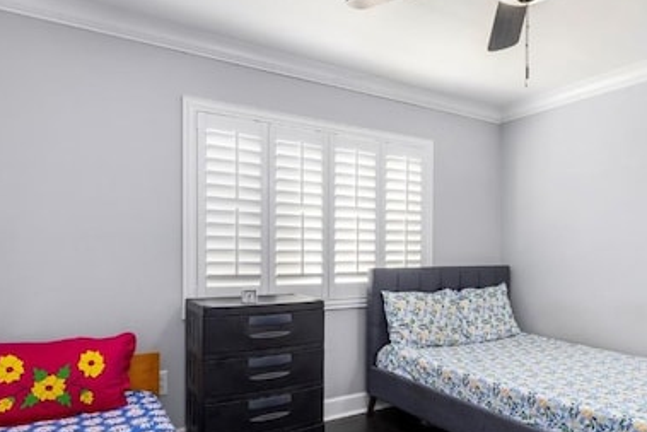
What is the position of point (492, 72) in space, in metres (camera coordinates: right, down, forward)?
(1.21, -1.01, 3.41)

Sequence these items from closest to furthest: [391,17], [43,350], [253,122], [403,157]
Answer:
[43,350]
[391,17]
[253,122]
[403,157]

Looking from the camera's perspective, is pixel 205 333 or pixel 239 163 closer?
pixel 205 333

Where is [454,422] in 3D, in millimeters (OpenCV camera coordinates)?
(762, 1190, 2606)

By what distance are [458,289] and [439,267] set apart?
238 millimetres

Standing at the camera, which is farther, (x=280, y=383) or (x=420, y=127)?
(x=420, y=127)

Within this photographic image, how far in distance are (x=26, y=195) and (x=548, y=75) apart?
3.33 m

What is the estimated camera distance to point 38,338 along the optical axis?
256cm

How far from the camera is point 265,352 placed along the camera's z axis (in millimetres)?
2602

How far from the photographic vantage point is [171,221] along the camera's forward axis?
2.92 meters

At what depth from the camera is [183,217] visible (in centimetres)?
294

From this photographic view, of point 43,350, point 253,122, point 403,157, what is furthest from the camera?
point 403,157

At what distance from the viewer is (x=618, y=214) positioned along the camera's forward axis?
327 cm

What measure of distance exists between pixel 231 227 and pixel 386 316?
1237 mm

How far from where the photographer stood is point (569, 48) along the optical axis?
295 cm

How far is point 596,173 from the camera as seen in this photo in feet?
11.3

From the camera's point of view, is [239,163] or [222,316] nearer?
[222,316]

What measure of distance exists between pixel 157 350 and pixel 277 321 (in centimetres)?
73

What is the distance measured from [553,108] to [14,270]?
379 centimetres

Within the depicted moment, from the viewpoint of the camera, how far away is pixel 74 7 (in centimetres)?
274

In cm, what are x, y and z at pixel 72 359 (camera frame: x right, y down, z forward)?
(-113, 67, 230)

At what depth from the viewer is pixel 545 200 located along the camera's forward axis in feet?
12.6

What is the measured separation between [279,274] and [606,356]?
7.29 ft
